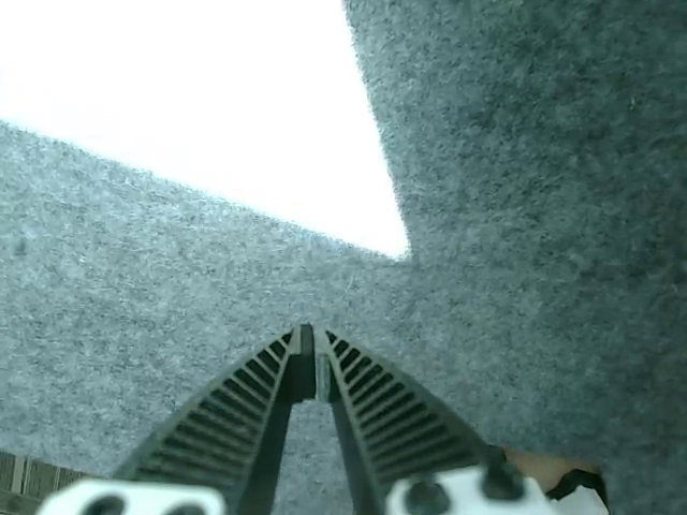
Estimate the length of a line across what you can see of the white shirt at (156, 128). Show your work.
True span ≈ 14.5 cm
Endpoints: (24, 128), (375, 128)
Span in pixels = 375 - 24 = 351 px
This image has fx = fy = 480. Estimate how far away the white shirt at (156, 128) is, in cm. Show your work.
Depth = focal length × true span / span in pixels = 480 × 14.5 / 351 = 19.8 cm
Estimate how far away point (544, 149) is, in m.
0.197
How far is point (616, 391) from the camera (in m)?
0.236
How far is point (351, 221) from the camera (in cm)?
21.0
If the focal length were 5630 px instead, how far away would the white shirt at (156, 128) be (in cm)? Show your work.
Depth = focal length × true span / span in pixels = 5630 × 14.5 / 351 = 232.6 cm
